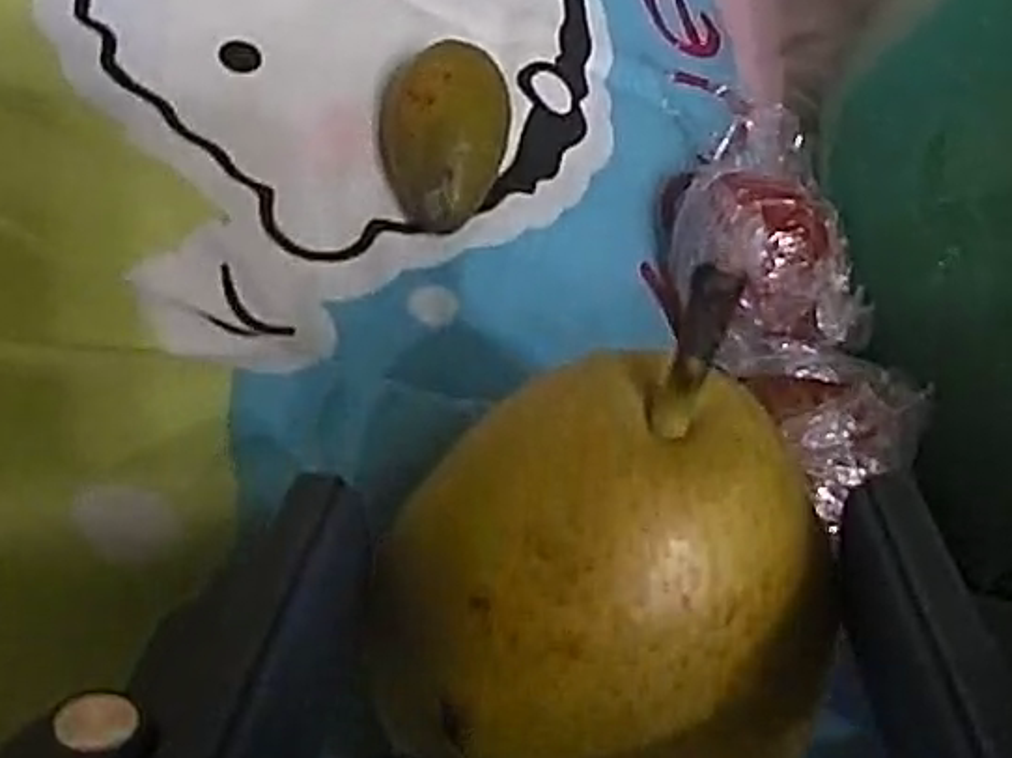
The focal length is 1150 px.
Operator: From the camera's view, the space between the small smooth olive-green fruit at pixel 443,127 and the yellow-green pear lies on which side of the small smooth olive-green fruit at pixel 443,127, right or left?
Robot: right
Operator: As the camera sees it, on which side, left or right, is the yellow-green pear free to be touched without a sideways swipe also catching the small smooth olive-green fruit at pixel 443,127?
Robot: right
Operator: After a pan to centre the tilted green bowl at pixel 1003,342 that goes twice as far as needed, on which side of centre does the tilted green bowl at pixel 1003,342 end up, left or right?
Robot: left
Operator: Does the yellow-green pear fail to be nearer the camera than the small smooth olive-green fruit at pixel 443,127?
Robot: no
